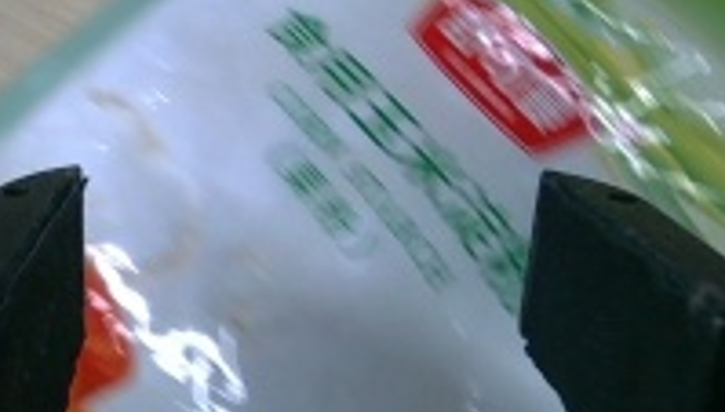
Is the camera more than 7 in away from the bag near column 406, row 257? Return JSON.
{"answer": false}

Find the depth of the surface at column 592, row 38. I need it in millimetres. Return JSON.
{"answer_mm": 163}

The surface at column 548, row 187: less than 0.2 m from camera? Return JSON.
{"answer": true}

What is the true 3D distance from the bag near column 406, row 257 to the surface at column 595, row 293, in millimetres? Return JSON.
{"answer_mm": 51}

